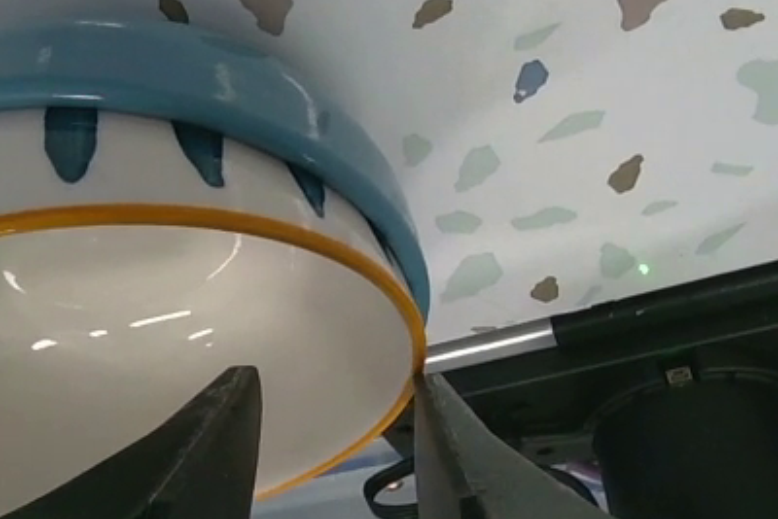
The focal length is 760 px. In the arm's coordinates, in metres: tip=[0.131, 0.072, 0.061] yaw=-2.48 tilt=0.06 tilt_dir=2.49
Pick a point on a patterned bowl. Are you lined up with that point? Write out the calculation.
Patterned bowl: pixel (22, 276)
Going straight down, the gripper lands at: (339, 182)
Gap right in the image ≈ -0.074 m
Gap up in the image ≈ -0.010 m
Image right, in the arm's axes = (cos(yaw), sin(yaw)) = (cos(-2.48), sin(-2.48)) = (-0.789, -0.614)
Image up, in the arm's axes = (-sin(yaw), cos(yaw)) = (0.614, -0.789)
Move = gap right * image right + gap up * image up = -0.074 * (-0.789, -0.614) + (-0.010) * (0.614, -0.789) = (0.052, 0.053) m
Goal = tip + move = (0.131, 0.072) + (0.052, 0.053) = (0.183, 0.125) m
Distance to move = sqrt(0.052^2 + 0.053^2) = 0.074 m
Lined up (within 0.02 m)? 0.074 >= 0.02, so no
